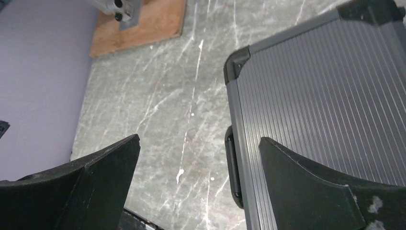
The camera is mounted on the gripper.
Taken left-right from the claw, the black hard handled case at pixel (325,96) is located 0.14 m to the right.
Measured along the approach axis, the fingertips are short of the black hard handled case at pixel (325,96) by 0.08 m.
